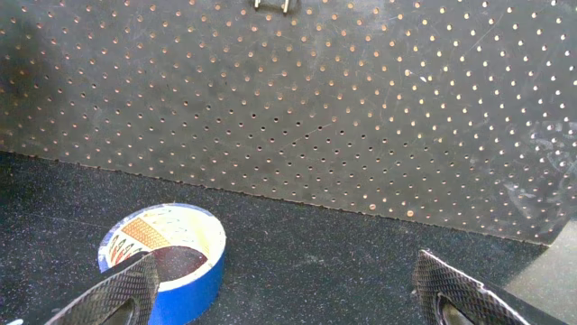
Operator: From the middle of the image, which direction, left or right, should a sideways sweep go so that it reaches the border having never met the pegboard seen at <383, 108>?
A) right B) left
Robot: B
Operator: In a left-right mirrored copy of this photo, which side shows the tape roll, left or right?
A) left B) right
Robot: B
